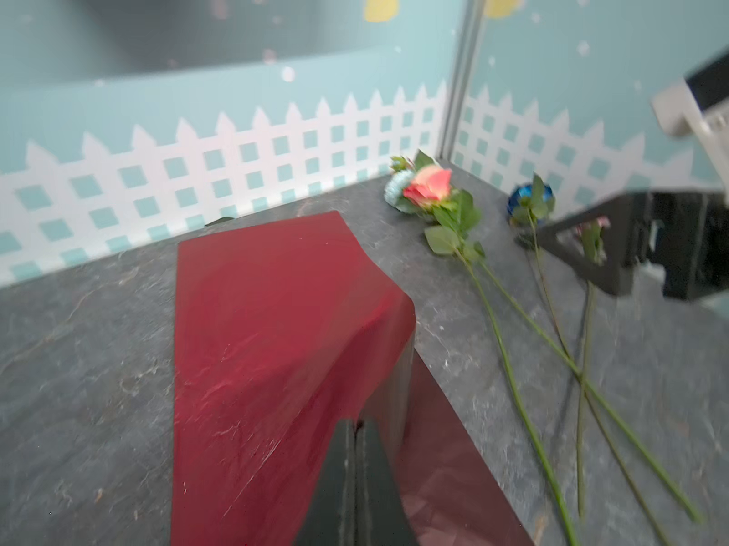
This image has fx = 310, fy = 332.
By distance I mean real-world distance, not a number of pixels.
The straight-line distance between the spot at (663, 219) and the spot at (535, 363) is 0.209 meters.
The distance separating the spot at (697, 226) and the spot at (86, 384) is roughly 0.530 meters.
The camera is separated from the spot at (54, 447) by 0.278 meters.
